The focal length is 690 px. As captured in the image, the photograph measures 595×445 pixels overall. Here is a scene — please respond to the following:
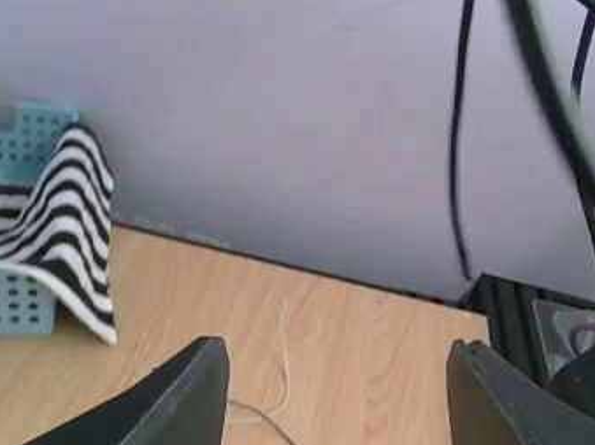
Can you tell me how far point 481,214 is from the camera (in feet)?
2.550

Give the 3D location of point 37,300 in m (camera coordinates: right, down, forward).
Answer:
(-0.213, 0.065, 0.570)

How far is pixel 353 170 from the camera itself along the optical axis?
0.771 metres

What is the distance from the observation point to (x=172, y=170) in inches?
31.49

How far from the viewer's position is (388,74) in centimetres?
71.1

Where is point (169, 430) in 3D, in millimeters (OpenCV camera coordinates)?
(-18, 29, 94)

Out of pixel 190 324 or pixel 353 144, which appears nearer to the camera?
pixel 190 324

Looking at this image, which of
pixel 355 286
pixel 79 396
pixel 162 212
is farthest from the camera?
pixel 162 212

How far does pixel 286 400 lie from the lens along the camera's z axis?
1.927ft

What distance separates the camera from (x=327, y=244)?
82.3cm

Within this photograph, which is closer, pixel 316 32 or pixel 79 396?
pixel 79 396

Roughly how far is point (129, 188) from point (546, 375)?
0.510 meters

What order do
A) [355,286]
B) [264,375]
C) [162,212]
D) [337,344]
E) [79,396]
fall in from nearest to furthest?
[79,396] < [264,375] < [337,344] < [355,286] < [162,212]

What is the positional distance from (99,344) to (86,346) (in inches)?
0.41

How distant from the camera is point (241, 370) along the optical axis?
0.608 m

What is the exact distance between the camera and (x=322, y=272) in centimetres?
82.1

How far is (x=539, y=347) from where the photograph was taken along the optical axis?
0.714m

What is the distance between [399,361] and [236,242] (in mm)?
273

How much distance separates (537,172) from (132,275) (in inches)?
17.42

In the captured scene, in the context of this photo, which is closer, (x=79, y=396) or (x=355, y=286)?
(x=79, y=396)

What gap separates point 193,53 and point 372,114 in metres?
0.195

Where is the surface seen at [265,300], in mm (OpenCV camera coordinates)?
(-32, 80, 696)

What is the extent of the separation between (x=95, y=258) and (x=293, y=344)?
7.96 inches
